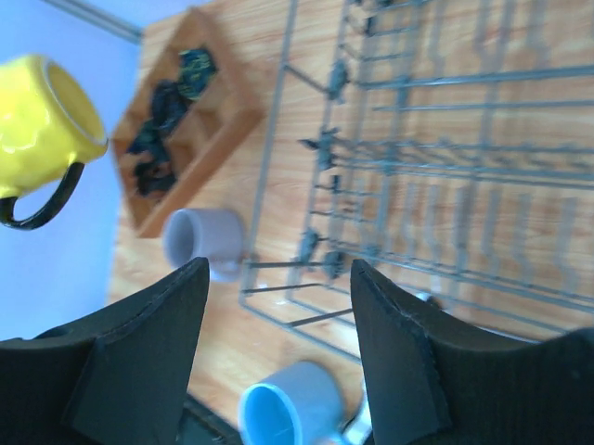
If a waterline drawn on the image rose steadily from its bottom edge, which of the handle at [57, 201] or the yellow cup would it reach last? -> the yellow cup
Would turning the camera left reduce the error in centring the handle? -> yes
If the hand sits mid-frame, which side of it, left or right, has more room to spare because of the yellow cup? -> right
